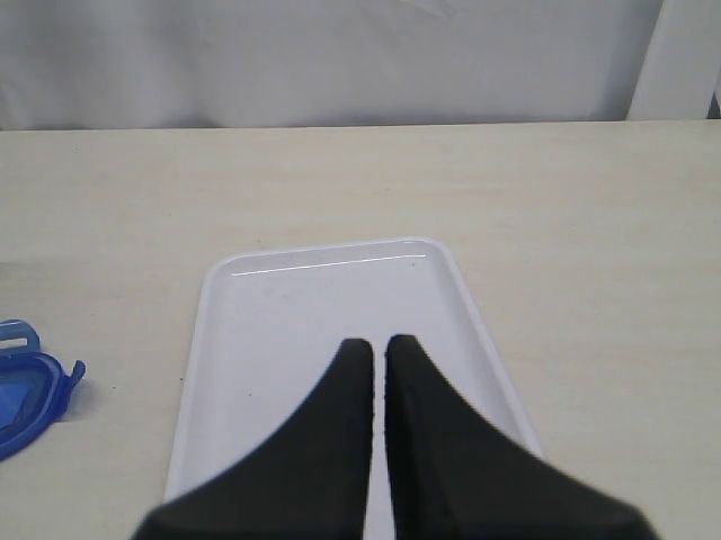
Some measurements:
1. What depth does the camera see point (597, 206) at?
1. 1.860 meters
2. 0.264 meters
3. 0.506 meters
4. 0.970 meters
3
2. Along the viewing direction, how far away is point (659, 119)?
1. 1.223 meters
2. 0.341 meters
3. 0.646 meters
3
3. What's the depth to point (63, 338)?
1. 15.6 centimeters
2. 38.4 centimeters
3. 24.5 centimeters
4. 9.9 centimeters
2
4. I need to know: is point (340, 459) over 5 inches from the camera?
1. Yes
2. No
2
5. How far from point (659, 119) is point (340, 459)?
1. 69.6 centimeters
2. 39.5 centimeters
1
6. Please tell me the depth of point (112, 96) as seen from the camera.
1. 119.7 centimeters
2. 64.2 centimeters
2
